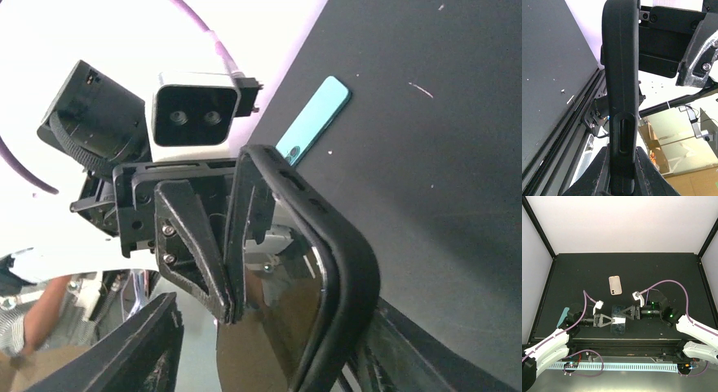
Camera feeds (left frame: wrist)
Query: Is the case at (347, 277) in excess of 50 mm from the lens? Yes or no?
Result: Yes
Query: If I'm looking through this camera, how far away is the point at (194, 177)? I need it in millimetres.
Result: 183 mm from the camera.
Query: Distance, the point at (358, 167) to the case at (347, 277)? I need it in millimetres.
Result: Straight line: 329 mm.
Query: What's the range from the camera to the point at (39, 189)? I need it in millimetres.
Result: I'd estimate 344 mm.
Query: Checking: how far is the point at (358, 167) from my camera right now? I need it in millimetres.
Result: Approximately 377 mm.
Query: closer to camera: the point at (116, 181) or the point at (373, 196)?
Result: The point at (116, 181) is closest.
Query: Given 80 mm, is the point at (194, 227) nearer the camera than that? Yes or no?
Result: No
Query: camera to the point at (180, 139) distance pls
I need it in millimetres.
Result: That's 175 mm.
